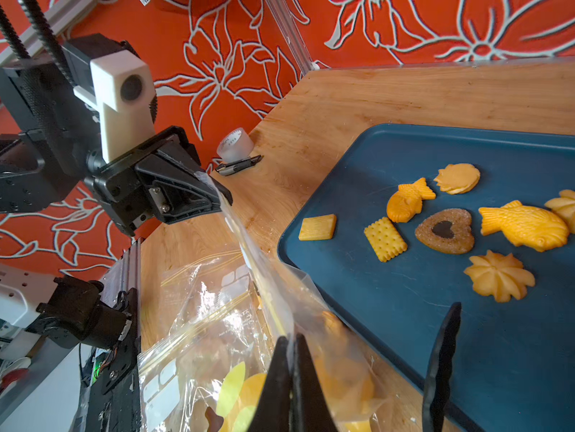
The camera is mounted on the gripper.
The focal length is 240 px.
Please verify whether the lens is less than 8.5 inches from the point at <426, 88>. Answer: no
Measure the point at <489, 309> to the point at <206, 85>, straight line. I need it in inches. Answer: 28.9 inches
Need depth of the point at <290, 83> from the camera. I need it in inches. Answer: 30.6 inches
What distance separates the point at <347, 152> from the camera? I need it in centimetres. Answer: 41.2 centimetres
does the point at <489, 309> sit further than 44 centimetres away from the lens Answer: no
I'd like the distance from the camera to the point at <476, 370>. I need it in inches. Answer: 7.5 inches
